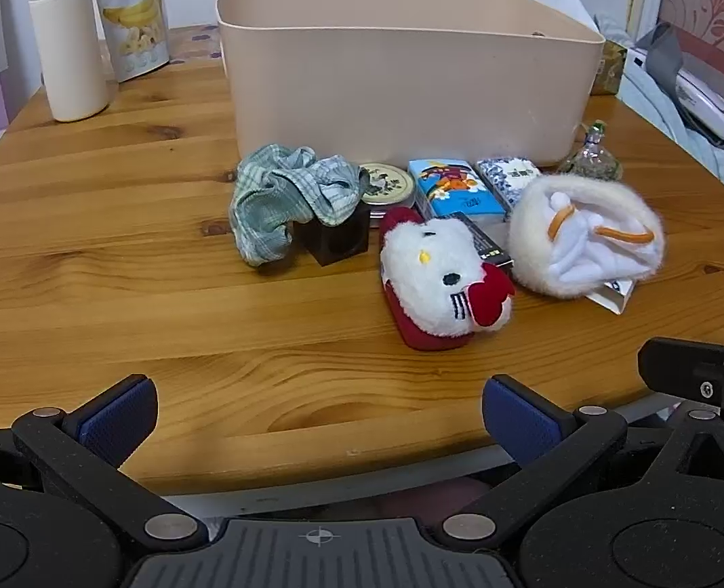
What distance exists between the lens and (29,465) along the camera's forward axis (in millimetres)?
79

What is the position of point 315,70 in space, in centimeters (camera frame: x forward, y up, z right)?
(29.2, 13.8, -2.7)

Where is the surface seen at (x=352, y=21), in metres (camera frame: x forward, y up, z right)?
(0.449, 0.269, -0.006)

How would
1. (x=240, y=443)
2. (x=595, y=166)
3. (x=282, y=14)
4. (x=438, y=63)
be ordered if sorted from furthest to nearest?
(x=282, y=14)
(x=595, y=166)
(x=438, y=63)
(x=240, y=443)

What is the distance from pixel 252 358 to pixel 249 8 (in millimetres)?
345

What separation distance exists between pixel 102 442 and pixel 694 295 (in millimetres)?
351

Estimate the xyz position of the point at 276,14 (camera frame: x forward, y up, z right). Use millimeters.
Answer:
(428, 268, -79)

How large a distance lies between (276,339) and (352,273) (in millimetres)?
65

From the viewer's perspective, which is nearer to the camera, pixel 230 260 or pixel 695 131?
pixel 230 260

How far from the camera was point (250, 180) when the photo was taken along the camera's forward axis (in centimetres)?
27.5

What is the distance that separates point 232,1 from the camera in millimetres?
387

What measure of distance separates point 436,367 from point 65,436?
190 millimetres

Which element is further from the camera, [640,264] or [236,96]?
[236,96]

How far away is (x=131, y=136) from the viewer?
40.8 centimetres

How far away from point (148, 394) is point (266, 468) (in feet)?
0.285

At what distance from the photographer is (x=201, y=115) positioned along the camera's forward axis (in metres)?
0.438

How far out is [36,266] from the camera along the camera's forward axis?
0.279 meters

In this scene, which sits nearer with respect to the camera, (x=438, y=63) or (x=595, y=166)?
(x=438, y=63)

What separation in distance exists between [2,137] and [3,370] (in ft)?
1.097

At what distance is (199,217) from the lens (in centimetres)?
32.3

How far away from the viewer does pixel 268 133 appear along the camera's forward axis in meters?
0.324

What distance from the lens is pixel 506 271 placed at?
27.4 cm

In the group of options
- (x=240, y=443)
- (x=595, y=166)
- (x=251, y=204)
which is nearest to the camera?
(x=240, y=443)
